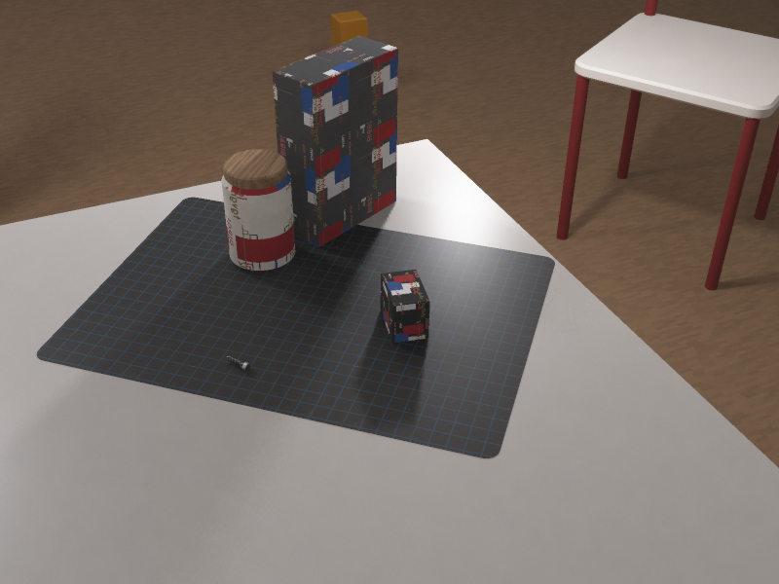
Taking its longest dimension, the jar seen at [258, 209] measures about 14.2 centimetres.
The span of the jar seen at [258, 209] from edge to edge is 7.8 centimetres.
